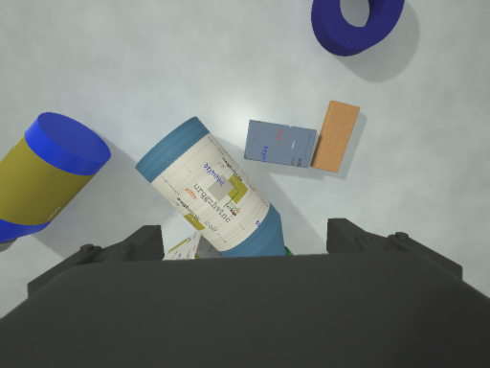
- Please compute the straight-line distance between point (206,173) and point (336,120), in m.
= 0.121
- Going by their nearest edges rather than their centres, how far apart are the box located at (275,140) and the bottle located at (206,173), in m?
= 0.009
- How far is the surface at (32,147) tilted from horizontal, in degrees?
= 17
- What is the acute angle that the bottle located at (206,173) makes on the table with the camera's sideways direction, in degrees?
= 50
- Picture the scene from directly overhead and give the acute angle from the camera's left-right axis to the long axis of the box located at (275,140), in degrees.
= 9
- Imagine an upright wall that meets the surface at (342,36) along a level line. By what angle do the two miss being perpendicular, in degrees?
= 0
